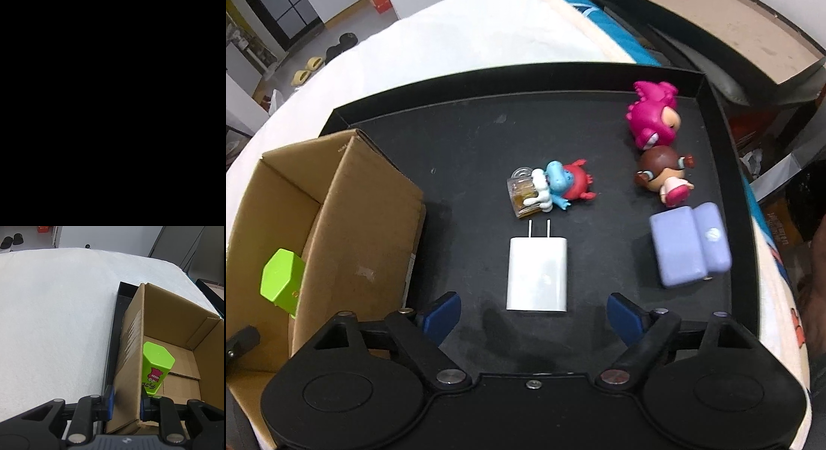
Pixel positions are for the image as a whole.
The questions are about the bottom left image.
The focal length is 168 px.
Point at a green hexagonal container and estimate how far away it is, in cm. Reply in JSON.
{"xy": [156, 365], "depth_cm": 18.9}
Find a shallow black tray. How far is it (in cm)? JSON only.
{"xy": [110, 361], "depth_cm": 21.7}
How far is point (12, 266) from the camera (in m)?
0.31
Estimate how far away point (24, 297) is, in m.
0.27
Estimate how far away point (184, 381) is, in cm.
25.7
